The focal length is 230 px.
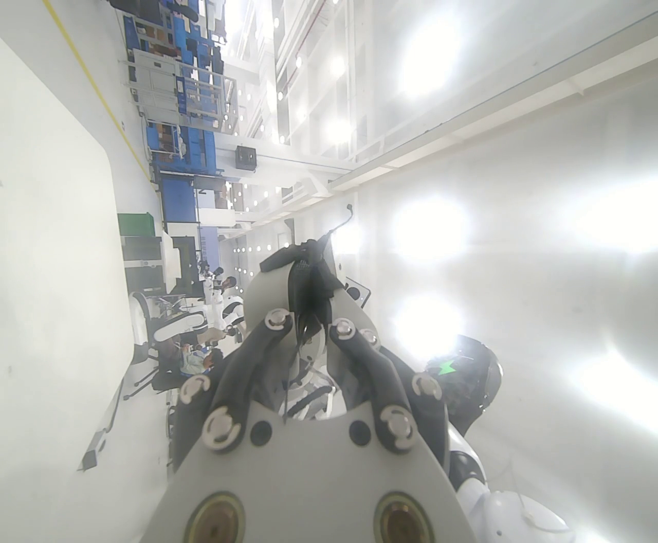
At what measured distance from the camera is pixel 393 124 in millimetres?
3425

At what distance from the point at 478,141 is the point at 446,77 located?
90.7cm

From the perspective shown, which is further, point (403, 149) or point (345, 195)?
point (345, 195)

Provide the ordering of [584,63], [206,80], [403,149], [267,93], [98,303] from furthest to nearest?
[267,93] → [206,80] → [403,149] → [584,63] → [98,303]

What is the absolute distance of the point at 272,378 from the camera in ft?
0.302

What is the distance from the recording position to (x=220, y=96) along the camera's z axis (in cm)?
458.2

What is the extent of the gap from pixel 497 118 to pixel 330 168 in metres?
2.752

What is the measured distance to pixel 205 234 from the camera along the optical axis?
19.600ft

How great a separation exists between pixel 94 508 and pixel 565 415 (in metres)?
3.606

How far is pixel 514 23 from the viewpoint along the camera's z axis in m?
2.055

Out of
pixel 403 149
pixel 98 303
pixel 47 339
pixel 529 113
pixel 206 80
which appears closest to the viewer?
pixel 47 339

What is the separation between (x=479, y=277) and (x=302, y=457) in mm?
3016

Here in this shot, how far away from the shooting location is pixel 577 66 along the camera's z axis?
4.919ft

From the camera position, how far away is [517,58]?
195.6 centimetres

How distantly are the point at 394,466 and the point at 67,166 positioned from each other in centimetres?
59.7

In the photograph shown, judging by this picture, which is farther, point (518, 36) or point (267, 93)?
point (267, 93)

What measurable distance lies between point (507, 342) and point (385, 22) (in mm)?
4629

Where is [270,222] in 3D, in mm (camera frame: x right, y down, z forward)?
(-1400, -1430, 6916)

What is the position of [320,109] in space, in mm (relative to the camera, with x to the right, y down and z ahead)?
(94, -3703, 5319)

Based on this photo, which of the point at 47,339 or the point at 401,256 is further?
the point at 401,256

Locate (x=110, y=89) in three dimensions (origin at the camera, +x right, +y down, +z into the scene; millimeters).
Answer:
(-2490, -2178, 2780)

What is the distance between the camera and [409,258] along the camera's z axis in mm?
3310

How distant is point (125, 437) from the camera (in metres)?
2.041
